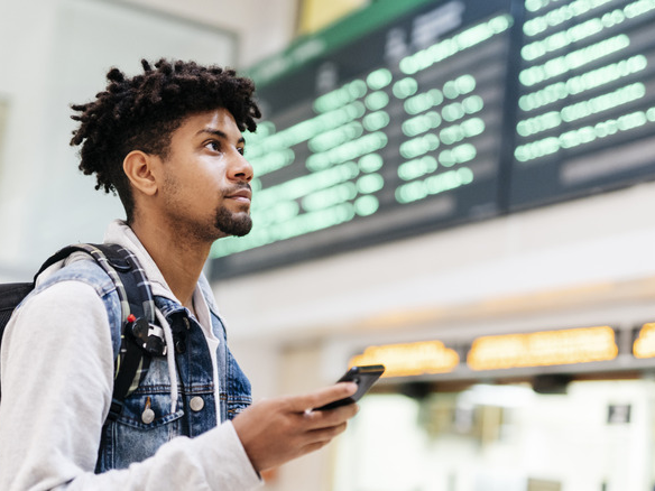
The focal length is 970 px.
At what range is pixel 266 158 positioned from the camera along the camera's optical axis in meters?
7.11

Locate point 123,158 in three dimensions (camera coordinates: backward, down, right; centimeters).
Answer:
(-170, -15, -35)

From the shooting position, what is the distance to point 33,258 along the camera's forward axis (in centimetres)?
713

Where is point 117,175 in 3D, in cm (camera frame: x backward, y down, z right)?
(-170, -12, -37)

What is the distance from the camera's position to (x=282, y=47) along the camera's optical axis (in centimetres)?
802

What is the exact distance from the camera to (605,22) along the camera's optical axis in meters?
4.60

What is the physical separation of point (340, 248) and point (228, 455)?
4.98m

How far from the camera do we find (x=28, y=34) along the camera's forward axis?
7196mm

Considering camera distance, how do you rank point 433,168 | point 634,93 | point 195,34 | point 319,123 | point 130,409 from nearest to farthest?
point 130,409 < point 634,93 < point 433,168 < point 319,123 < point 195,34

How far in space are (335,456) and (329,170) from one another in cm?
214

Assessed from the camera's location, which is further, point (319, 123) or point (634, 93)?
point (319, 123)

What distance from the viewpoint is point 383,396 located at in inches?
270

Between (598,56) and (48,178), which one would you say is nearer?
(598,56)

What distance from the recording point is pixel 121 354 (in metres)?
1.32

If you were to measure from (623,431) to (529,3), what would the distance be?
7.78ft

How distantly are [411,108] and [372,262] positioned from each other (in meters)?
0.96

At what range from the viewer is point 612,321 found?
5122 millimetres

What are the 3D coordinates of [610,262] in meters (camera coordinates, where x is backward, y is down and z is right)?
(-4.46, 0.08, 1.31)

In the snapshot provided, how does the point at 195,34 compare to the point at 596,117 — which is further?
the point at 195,34

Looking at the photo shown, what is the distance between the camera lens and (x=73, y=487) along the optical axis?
44.9 inches

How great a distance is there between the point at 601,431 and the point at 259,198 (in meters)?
2.98

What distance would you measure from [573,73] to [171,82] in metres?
3.48

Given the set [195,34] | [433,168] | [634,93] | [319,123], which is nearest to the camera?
[634,93]
